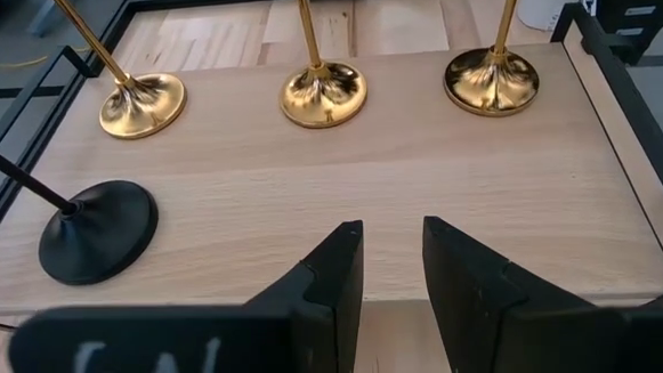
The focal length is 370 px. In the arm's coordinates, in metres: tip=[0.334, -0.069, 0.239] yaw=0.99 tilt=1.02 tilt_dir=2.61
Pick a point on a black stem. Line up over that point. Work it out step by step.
Black stem: at (11, 171)
Where the gripper would land: (397, 329)
Offset right in the image ≈ -0.187 m
Offset up in the image ≈ 0.059 m
Image right, in the arm's axes = (cos(yaw), sin(yaw)) = (cos(0.99), sin(0.99)) = (0.549, 0.836)
Image up, in the arm's axes = (-sin(yaw), cos(yaw)) = (-0.836, 0.549)
Move = offset right · image right + offset up · image up = -0.187 · (0.549, 0.836) + 0.059 · (-0.836, 0.549) = (-0.152, -0.124) m
New position = tip + move = (0.334, -0.069) + (-0.152, -0.124) = (0.182, -0.193) m
Distance to move = √((-0.152)² + (-0.124)²) = 0.196 m
Already lined up (within 0.02 m)? 0.196 ≥ 0.02, so no
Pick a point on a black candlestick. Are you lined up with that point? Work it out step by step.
Black candlestick: at (100, 228)
Where the gripper would land: (397, 329)
Offset right in the image ≈ -0.173 m
Offset up in the image ≈ 0.055 m
Image right, in the arm's axes = (cos(yaw), sin(yaw)) = (cos(0.99), sin(0.99)) = (0.549, 0.836)
Image up, in the arm's axes = (-sin(yaw), cos(yaw)) = (-0.836, 0.549)
Move = offset right · image right + offset up · image up = -0.173 · (0.549, 0.836) + 0.055 · (-0.836, 0.549) = (-0.141, -0.114) m
New position = tip + move = (0.334, -0.069) + (-0.141, -0.114) = (0.193, -0.183) m
Distance to move = √((-0.141)² + (-0.114)²) = 0.181 m
Lined up (within 0.02 m)? 0.181 ≥ 0.02, so no
